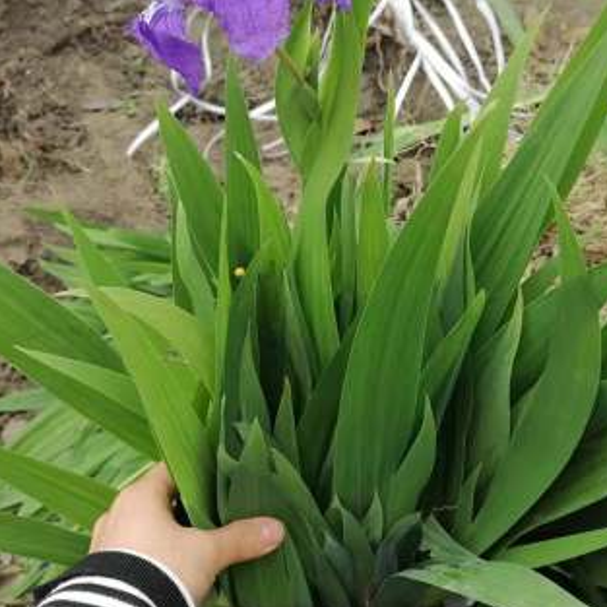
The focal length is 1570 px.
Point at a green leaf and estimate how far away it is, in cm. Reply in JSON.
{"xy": [394, 344], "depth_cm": 83.3}
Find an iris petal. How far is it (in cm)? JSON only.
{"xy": [251, 8], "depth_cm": 77.6}
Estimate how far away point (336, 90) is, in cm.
89.2
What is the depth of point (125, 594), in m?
0.834
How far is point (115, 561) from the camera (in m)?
0.852
